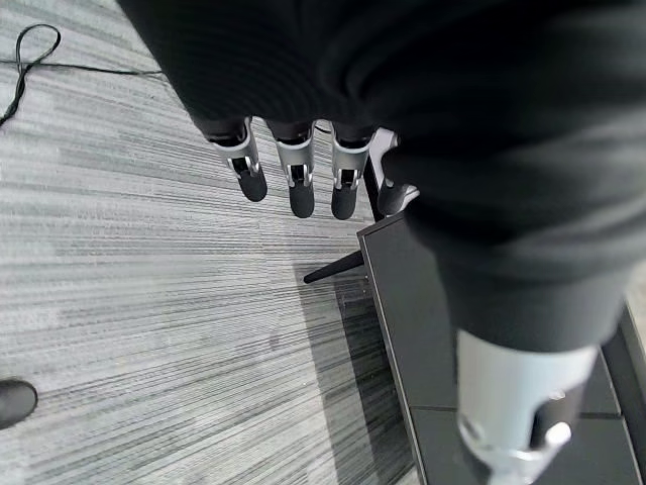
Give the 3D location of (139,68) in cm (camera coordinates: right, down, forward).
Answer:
(-41.4, -42.9, 69.2)

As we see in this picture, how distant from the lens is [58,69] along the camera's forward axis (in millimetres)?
581

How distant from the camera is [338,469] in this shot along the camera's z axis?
2.571 ft

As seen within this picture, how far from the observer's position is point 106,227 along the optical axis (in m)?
0.57

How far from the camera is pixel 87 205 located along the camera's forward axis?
1.826 ft

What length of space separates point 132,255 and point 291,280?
36.6 centimetres

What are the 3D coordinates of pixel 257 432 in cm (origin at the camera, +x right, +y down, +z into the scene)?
(-14.7, 35.6, 66.3)

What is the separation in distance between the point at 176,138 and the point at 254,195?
2.142 ft

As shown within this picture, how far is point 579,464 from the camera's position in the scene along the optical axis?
17.00 inches

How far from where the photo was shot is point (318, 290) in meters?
0.89

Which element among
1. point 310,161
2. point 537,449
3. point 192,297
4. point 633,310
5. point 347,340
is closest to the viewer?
point 537,449

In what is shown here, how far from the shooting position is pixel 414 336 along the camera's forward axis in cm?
60.4

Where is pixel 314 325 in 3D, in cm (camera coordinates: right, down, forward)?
(-3.8, 17.0, 84.8)

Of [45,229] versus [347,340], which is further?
[347,340]

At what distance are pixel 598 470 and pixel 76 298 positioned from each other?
31.73 inches

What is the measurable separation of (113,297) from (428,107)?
0.63 meters

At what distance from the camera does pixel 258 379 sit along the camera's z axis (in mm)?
695

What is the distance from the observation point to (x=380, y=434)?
3.004ft

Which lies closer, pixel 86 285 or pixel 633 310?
pixel 633 310

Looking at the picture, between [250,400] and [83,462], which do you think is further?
[250,400]

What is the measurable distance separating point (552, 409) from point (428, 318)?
0.53 m

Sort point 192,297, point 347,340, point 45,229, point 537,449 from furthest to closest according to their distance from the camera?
1. point 347,340
2. point 192,297
3. point 45,229
4. point 537,449
